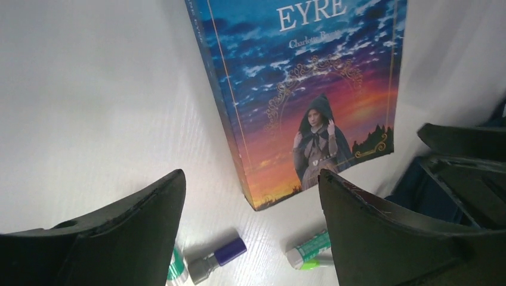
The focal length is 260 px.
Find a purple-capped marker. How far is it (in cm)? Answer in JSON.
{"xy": [203, 265], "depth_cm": 23.3}
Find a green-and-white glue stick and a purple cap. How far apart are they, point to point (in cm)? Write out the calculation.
Green-and-white glue stick: pixel (304, 252), depth ~ 29.1 cm
Purple cap: pixel (231, 250), depth ~ 24.2 cm
Gap in the image plane ~ 8.3 cm
Depth gap = 29.1 - 24.2 = 4.9 cm
Distance = sqrt(gap in the image plane**2 + depth gap**2) = sqrt(8.3**2 + 4.9**2) = 9.6 cm
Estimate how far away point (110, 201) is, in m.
0.180
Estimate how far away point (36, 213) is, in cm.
16.2
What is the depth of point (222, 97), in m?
0.159
